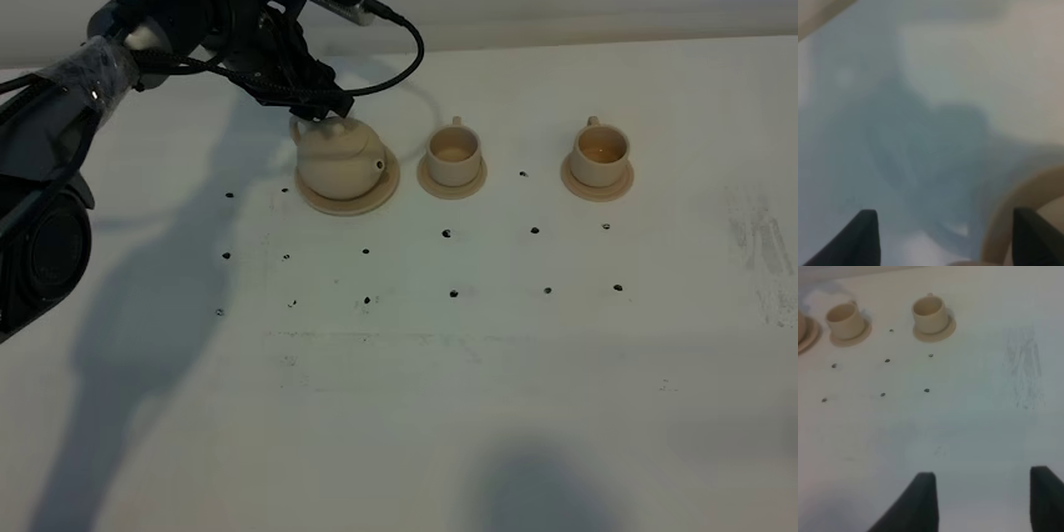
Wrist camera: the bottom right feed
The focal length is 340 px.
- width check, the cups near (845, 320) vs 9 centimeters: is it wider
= No
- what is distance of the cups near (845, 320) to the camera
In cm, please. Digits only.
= 54.5
